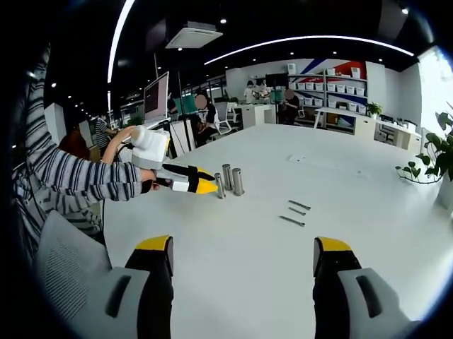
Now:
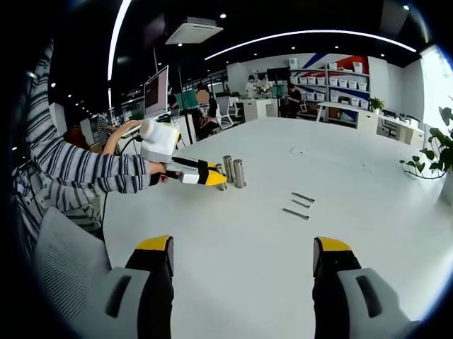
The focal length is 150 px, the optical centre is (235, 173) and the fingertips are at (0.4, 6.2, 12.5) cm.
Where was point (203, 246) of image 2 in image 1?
[201, 253]
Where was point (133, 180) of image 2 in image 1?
[125, 187]
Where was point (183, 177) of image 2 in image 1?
[173, 185]
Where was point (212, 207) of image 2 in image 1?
[210, 214]
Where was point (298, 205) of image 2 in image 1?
[294, 212]
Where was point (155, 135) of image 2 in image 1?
[145, 142]
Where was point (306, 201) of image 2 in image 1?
[302, 209]
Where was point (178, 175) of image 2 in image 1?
[169, 183]
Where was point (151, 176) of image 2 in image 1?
[143, 183]
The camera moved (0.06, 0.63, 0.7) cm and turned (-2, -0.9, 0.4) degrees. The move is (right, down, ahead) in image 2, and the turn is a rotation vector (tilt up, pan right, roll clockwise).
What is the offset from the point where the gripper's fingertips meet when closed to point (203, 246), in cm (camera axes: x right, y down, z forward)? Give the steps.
In image 1: (201, 253)
Lens distortion: too large to triangulate
Depth by eye ≈ 21.3 cm
Right of the camera ≈ -5.1 cm
Down from the camera ≈ 11.7 cm
Offset = (right, down, depth) - fingertips = (-5.1, 11.7, 21.3) - (0.4, 6.2, 12.5) = (-5.5, 5.5, 8.8) cm
Is that point where the fingertips would close? no
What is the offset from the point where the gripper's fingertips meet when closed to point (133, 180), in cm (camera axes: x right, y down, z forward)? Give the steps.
In image 1: (125, 187)
Lens distortion: too large to triangulate
Depth by eye ≈ 21.9 cm
Right of the camera ≈ -18.1 cm
Down from the camera ≈ 1.3 cm
Offset = (right, down, depth) - fingertips = (-18.1, 1.3, 21.9) - (0.4, 6.2, 12.5) = (-18.5, -4.9, 9.4) cm
Is that point where the fingertips would close? no
